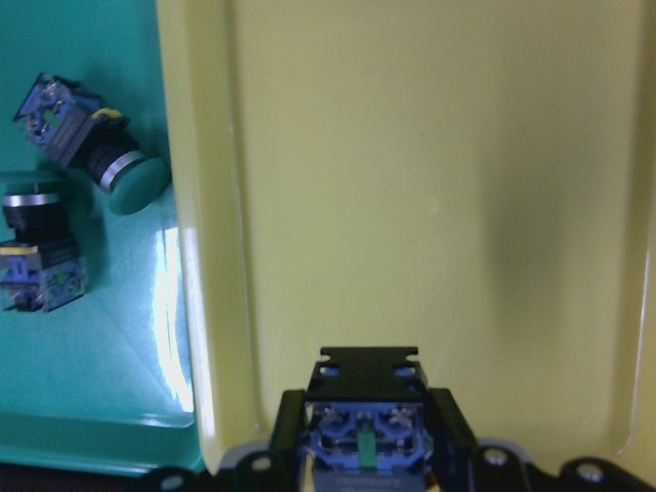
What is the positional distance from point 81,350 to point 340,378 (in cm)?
22.4

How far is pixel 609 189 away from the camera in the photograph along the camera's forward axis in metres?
0.239

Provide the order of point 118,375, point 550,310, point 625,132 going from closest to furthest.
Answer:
point 625,132
point 550,310
point 118,375

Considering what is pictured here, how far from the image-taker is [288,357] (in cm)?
28.4

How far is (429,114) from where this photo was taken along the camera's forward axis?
0.245m

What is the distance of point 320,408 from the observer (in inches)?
5.74

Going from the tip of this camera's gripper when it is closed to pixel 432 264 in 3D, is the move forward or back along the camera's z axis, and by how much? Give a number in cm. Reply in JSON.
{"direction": "forward", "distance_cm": 10.0}

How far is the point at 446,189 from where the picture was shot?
0.823 ft

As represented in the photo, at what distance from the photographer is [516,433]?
0.272m

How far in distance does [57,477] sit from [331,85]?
310mm

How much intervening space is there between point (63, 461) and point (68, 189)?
17.0cm

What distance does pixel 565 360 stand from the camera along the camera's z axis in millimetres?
259

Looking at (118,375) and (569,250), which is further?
(118,375)

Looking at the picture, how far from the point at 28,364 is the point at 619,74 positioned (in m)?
0.385

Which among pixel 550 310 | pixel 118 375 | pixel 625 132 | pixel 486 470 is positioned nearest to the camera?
pixel 486 470

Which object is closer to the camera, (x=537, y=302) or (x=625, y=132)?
(x=625, y=132)

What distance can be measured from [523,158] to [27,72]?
282mm

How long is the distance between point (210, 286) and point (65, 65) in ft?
0.501

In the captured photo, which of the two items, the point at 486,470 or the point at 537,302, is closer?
the point at 486,470

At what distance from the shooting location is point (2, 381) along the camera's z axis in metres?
0.320

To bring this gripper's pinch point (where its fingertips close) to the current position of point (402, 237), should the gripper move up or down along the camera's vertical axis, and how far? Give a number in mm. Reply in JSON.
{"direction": "up", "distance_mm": 62}

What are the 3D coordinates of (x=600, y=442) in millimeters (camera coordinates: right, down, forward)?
(151, 110, 265)

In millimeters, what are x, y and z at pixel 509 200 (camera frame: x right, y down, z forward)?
(93, -24, 247)

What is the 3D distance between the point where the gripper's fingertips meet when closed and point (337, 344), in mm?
118

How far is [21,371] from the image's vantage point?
1.038ft

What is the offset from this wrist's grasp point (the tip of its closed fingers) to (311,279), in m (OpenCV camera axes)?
(-0.023, -0.039, 0.112)

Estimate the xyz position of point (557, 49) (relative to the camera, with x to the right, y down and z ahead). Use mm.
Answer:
(110, -95, 230)
